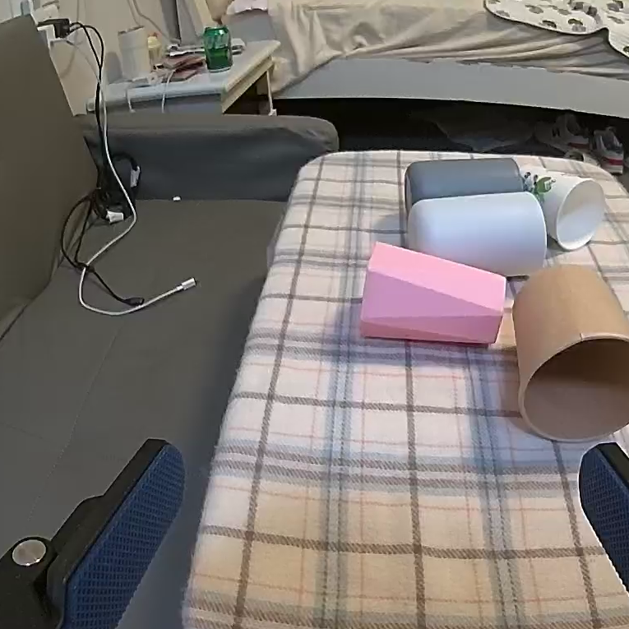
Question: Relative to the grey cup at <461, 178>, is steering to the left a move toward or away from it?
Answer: Away from

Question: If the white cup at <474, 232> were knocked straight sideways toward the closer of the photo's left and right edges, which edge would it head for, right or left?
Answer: Right

